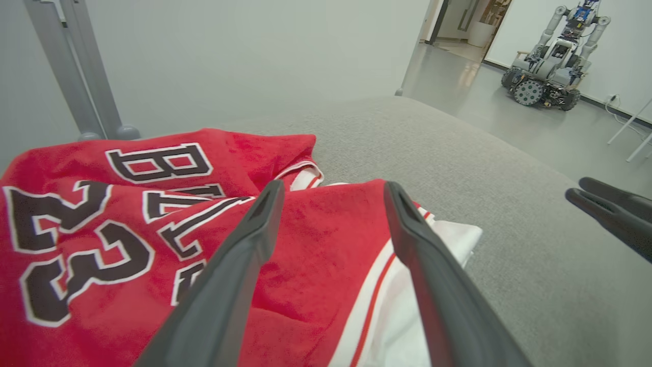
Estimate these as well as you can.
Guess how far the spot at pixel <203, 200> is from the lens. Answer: ~17.0cm.
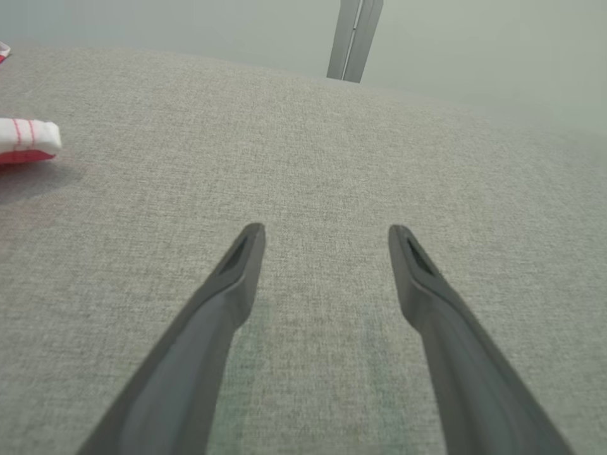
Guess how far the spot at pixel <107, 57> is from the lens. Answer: ~28.0cm.
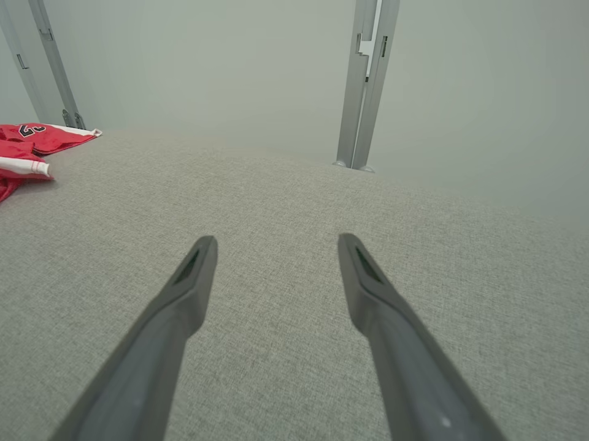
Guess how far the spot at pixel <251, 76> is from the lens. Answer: ~71.7cm.
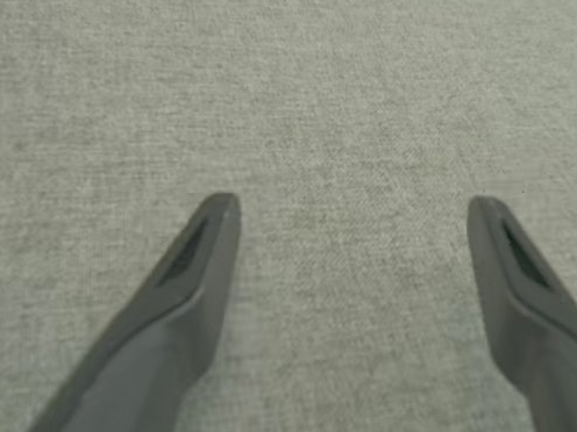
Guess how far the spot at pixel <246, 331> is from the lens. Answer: ~10.2cm.
